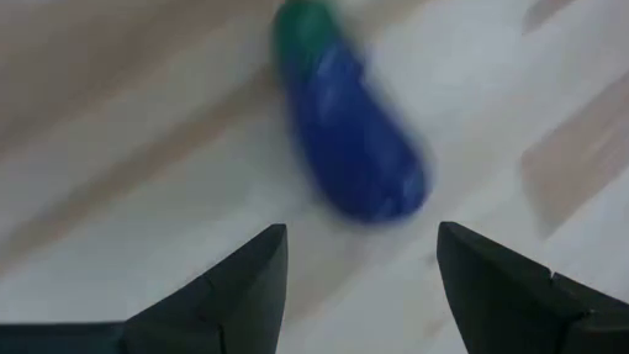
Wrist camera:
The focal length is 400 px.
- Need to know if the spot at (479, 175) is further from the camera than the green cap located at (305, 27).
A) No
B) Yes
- B)
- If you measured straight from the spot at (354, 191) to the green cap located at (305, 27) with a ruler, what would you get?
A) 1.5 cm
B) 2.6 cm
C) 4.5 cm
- C)
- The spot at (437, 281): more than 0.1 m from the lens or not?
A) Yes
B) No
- A)
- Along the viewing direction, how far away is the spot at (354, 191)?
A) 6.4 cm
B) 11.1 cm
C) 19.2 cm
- B)
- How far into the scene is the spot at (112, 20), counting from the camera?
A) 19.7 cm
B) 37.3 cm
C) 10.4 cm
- C)
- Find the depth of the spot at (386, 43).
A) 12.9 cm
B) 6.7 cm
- A)
